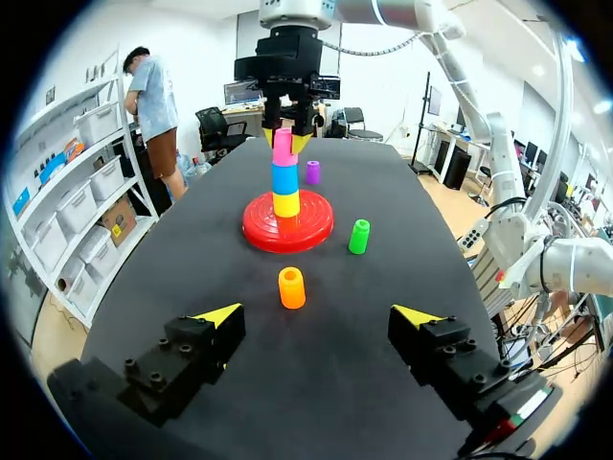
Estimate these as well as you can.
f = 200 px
Q: Could you tell me the width of the orange cylinder at x=290, y=277?
A: ~1.1 in
Q: Estimate how far the pink cylinder at x=282, y=150 lies from the green cylinder at x=358, y=241 in the physical scene.
A: ~7.2 in
Q: Which is further off, the purple cylinder at x=313, y=172 or the pink cylinder at x=282, y=150?
A: the purple cylinder
Q: The orange cylinder at x=290, y=277 and the green cylinder at x=358, y=241: which one is nearer to the camera?
A: the orange cylinder
